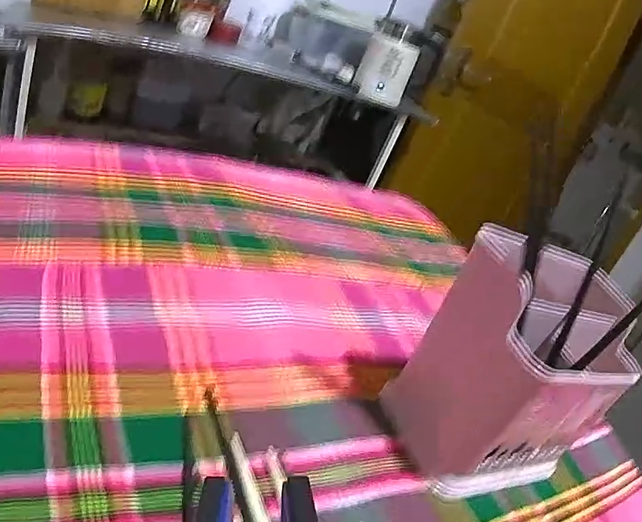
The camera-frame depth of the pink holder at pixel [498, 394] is 26.8 cm.
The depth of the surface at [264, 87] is 156.3 cm.
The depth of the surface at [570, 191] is 347.0 cm.
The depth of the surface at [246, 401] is 29.4 cm.
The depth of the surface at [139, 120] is 143.4 cm.
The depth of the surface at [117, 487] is 21.1 cm.
